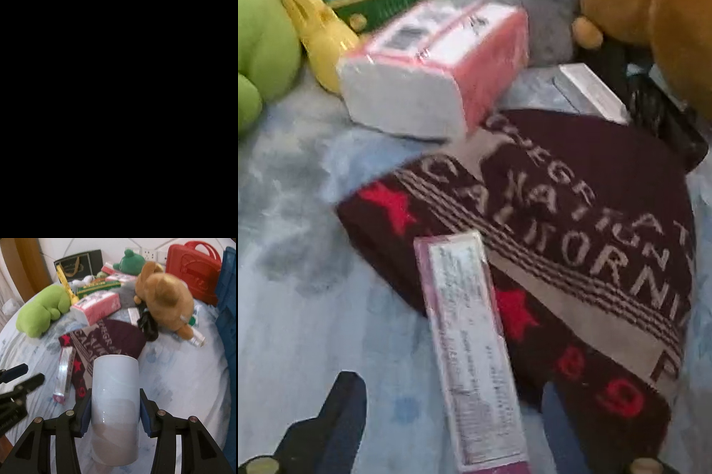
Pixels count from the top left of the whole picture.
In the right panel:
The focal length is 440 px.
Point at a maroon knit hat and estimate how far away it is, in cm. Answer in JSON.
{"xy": [566, 247], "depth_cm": 19.0}
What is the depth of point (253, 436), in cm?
17.0
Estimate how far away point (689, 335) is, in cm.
20.2
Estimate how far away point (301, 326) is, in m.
0.198
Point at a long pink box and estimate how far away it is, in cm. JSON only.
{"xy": [473, 365], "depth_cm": 16.6}
